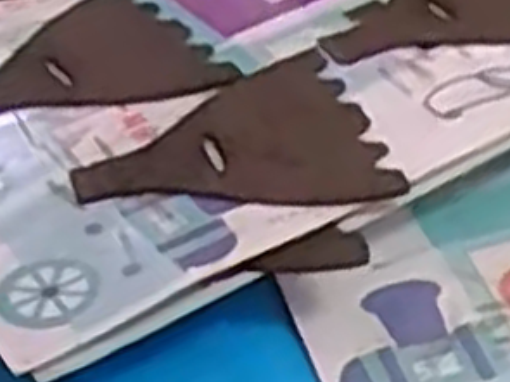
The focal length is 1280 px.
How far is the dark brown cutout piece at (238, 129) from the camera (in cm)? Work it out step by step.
Endpoints: (69, 173), (403, 173)
Actual size ≈ 14.2 cm
Apparent size = 403 - 69 = 334 px
Depth = focal length * actual size / apparent size = 1280 * 14.2 / 334 = 54.4 cm
